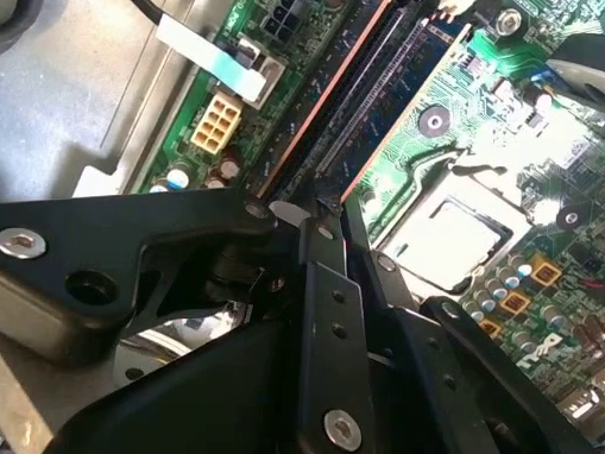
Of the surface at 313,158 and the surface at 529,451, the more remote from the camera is the surface at 313,158.
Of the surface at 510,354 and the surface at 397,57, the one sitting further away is the surface at 510,354.
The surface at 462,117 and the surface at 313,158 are fifty-seven millimetres apart.
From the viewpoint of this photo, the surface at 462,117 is one hundred seventy-one millimetres away.
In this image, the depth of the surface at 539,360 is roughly two hundred thirty-four millimetres.
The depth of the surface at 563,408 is two hundred forty-eight millimetres.
